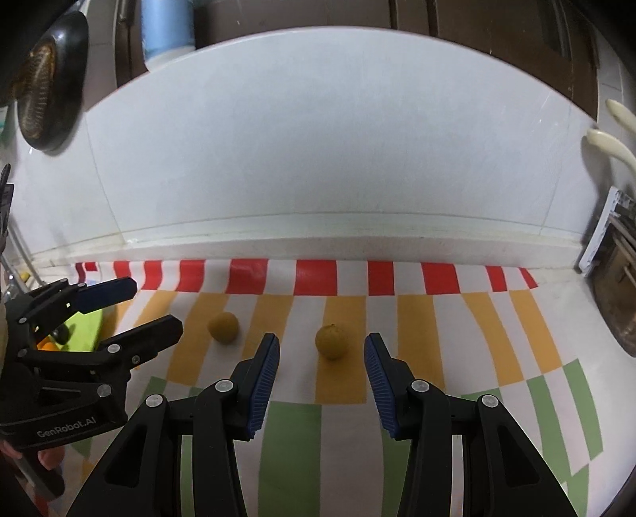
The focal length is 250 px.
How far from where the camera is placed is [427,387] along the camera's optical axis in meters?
0.07

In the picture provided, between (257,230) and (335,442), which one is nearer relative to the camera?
(335,442)

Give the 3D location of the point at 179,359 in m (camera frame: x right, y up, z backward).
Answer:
(-0.129, -0.078, -0.185)

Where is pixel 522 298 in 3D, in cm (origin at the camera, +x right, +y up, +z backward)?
(23.1, -2.9, -21.1)

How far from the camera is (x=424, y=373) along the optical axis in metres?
0.17

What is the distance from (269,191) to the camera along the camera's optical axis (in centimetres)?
22.8

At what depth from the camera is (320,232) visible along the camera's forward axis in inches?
9.65

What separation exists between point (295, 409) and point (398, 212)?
205 millimetres

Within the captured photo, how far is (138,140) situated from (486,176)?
373 millimetres

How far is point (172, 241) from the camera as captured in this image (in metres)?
0.26

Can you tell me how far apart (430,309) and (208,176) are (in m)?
0.26

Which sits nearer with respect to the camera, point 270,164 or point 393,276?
point 270,164

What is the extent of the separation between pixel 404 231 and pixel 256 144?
0.555 feet

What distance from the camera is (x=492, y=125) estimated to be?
16.2cm

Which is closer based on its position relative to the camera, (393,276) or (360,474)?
(360,474)

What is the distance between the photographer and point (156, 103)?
0.511 feet

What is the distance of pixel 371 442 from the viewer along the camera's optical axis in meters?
0.13

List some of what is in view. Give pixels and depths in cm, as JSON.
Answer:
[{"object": "checked cloth", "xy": [417, 330], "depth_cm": 20.2}, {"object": "white ledge", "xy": [318, 249], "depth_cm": 25.1}]
